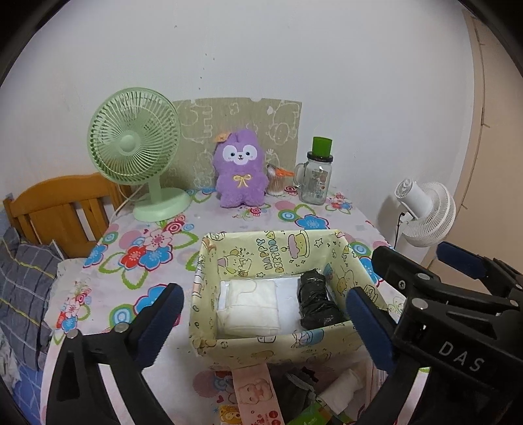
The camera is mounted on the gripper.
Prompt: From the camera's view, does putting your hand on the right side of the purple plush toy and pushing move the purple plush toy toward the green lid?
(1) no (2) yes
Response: (1)

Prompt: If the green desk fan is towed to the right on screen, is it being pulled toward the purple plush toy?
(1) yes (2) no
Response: (1)

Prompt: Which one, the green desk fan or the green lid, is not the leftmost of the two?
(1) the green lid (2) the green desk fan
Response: (1)

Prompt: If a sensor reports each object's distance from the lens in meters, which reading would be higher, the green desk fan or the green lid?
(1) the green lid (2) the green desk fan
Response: (1)

